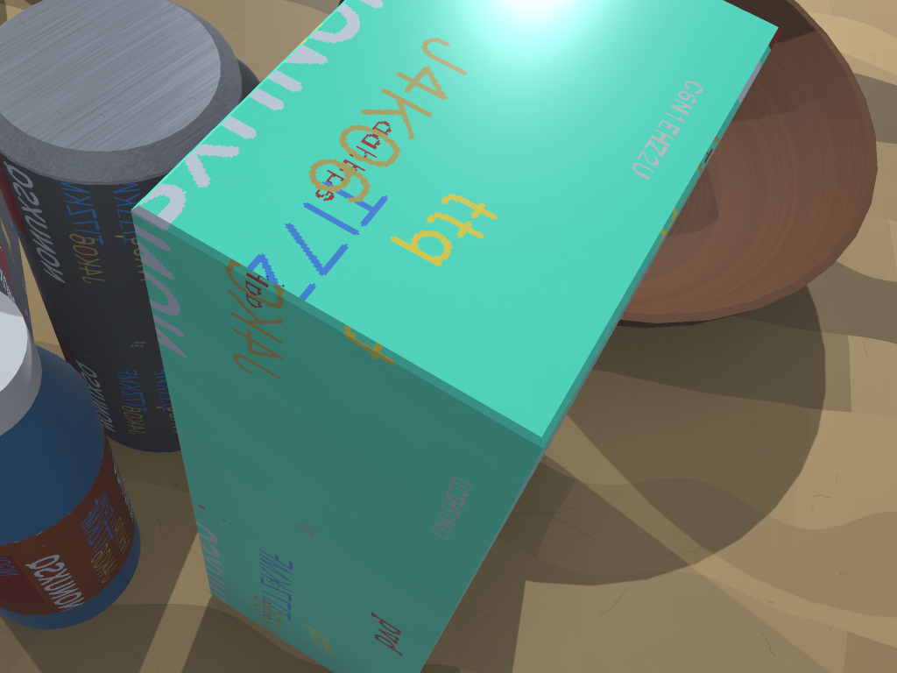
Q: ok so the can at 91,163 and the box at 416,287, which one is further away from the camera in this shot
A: The can is further away.
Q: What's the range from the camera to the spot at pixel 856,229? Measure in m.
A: Close to 0.32 m.
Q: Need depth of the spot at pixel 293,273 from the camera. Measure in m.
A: That's 0.13 m.
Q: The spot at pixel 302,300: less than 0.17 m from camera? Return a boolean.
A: true
